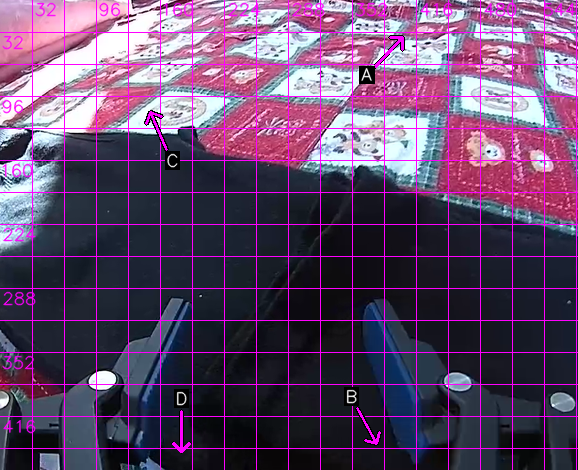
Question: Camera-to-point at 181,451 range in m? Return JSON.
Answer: {"answer_m": 0.114}

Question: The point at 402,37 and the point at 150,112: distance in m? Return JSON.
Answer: {"answer_m": 0.340}

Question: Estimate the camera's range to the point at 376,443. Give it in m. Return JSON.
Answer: {"answer_m": 0.105}

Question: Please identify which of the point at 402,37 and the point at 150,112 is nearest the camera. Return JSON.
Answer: {"answer": "point at 150,112"}

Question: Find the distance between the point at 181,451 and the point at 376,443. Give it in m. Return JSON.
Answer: {"answer_m": 0.067}

